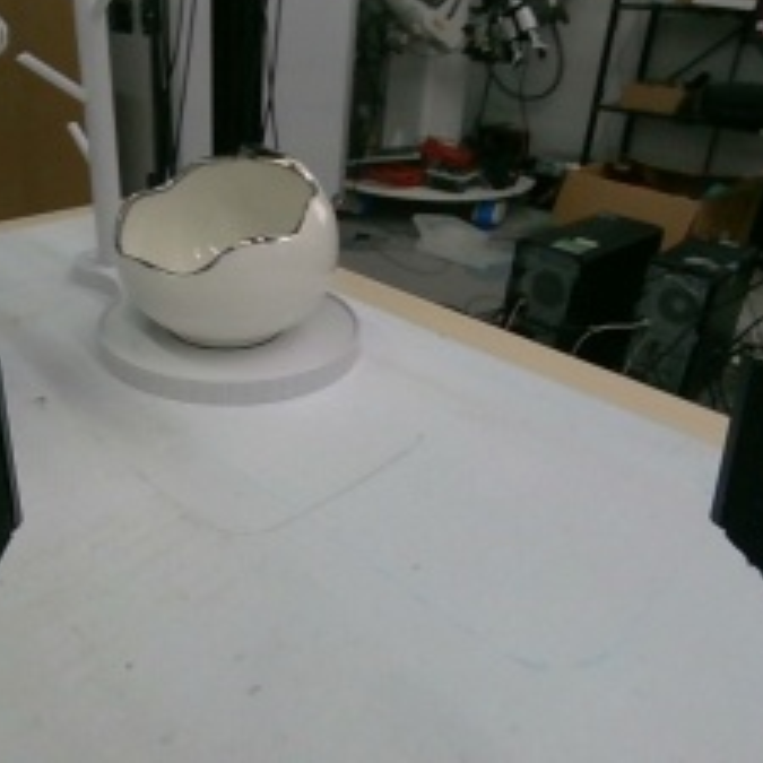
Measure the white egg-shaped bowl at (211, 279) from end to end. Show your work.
Actual size ≈ 13.2 cm
Edge pixels: (120, 252), (337, 252)
Apparent size = 337 - 120 = 217 px
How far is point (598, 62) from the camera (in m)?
2.92
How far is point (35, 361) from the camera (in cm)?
45.1
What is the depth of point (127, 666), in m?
0.26
